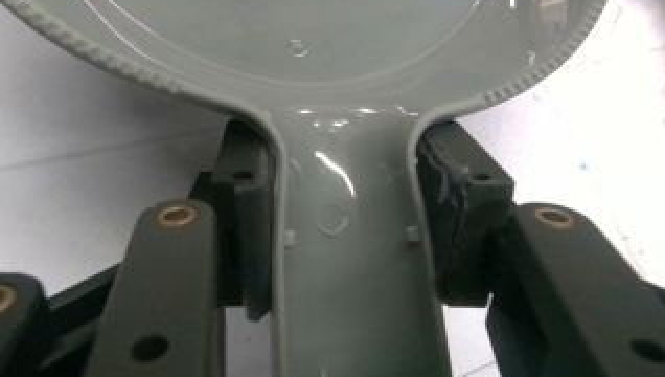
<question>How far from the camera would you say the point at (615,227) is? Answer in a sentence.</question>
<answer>The camera is 16.4 cm from the point at (615,227).</answer>
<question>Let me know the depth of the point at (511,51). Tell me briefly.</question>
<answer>11.6 cm or so.</answer>
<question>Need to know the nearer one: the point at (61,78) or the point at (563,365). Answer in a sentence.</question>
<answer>It's the point at (563,365).</answer>
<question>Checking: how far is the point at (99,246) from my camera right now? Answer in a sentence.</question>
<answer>It's 11.4 cm away.</answer>
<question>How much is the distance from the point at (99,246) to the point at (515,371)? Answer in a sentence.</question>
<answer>It comes to 10.0 cm.</answer>
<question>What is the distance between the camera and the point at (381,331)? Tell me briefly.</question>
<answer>About 8.3 cm from the camera.</answer>
